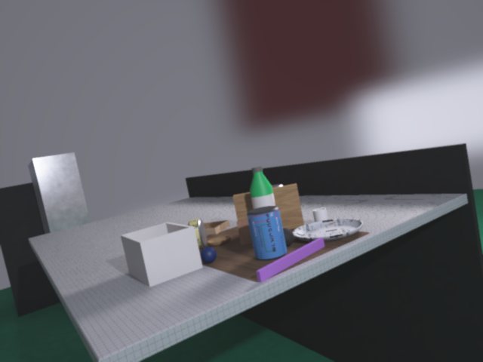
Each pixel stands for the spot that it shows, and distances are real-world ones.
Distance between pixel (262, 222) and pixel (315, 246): 5.1 in
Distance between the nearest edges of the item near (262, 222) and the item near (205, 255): 3.7 in
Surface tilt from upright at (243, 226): 0 deg
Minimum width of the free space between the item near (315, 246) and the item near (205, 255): 7.5 in
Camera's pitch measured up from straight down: 86 deg
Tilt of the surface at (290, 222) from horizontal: 90 deg
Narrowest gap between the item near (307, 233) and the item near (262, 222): 2.0 in
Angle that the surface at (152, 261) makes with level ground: 90 deg
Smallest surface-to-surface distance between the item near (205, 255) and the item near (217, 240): 5.0 in
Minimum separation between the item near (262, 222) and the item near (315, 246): 1.8 in
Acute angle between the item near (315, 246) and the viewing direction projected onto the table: 47 deg
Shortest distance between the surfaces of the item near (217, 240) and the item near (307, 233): 7.7 in
